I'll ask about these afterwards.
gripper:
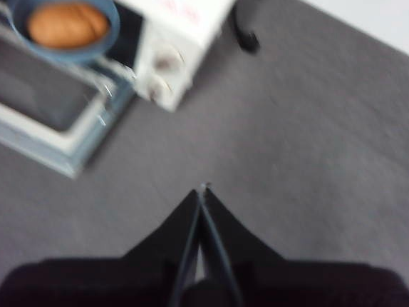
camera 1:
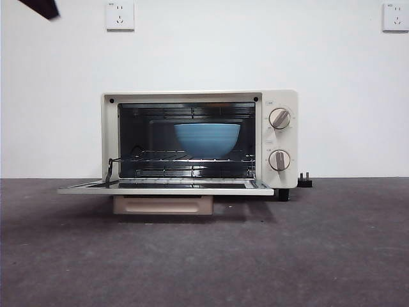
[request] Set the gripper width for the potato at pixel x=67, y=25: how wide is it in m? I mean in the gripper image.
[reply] ~0.054 m
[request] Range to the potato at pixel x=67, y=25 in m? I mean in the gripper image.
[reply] ~0.368 m
